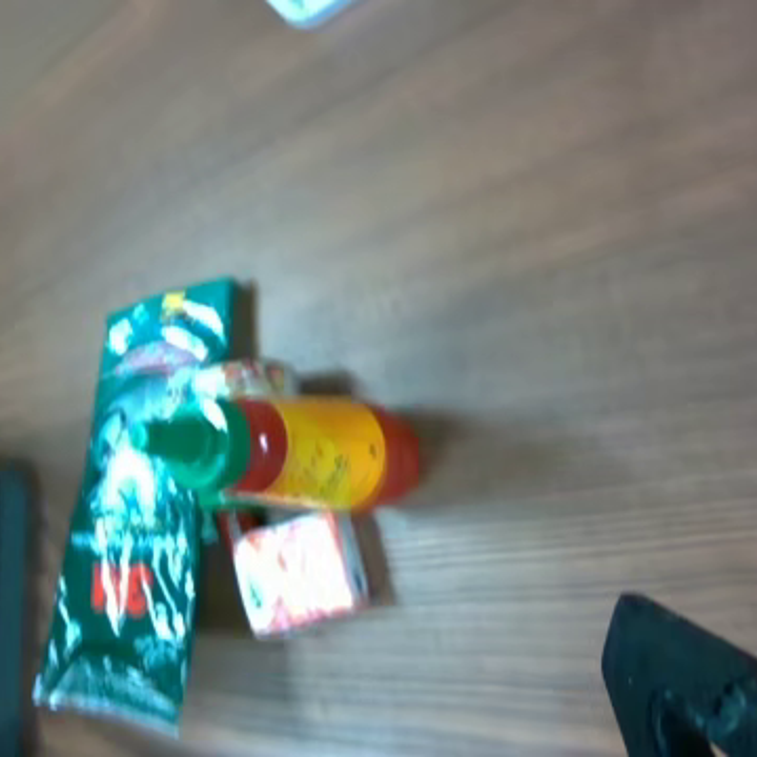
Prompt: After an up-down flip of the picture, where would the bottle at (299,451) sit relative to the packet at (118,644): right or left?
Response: right

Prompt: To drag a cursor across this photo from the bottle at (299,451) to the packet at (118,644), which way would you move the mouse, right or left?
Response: left

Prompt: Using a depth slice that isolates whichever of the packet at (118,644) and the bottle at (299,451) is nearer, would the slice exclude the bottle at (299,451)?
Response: no

